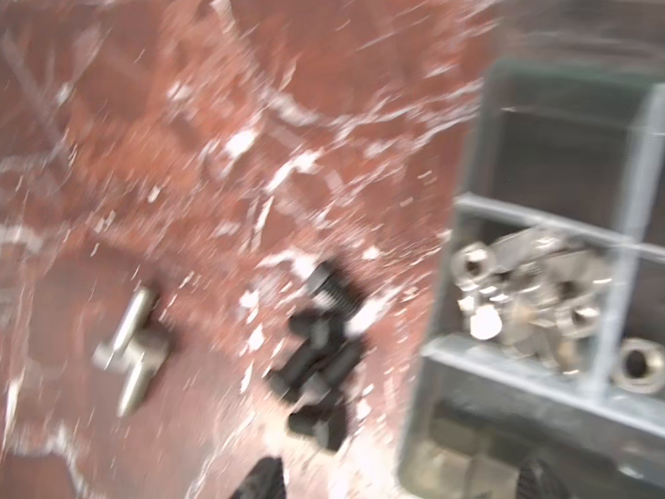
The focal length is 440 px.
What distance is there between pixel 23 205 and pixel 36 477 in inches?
7.74

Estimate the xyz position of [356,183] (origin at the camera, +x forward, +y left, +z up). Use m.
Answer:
(0.276, -0.017, 0.039)

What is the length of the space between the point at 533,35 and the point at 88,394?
381mm

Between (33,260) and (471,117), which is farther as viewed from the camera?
(33,260)

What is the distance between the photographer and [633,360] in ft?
0.66

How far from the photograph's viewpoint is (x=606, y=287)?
18.0 cm

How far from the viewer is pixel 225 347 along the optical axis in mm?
314

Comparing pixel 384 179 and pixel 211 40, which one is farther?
pixel 211 40

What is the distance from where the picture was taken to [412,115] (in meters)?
0.26

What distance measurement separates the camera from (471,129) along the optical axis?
24.6cm

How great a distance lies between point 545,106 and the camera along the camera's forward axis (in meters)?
0.22

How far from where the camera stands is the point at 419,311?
0.26m

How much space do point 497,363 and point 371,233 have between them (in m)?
0.11

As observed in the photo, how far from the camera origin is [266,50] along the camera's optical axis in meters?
0.31

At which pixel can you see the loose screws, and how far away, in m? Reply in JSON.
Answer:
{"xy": [320, 366], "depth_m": 0.270}

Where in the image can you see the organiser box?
(551, 77)

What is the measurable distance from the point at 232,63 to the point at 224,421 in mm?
227

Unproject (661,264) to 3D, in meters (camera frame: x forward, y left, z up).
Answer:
(0.201, -0.165, -0.007)

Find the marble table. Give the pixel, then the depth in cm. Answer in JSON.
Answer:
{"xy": [121, 33], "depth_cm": 36.1}

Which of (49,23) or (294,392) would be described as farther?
(49,23)
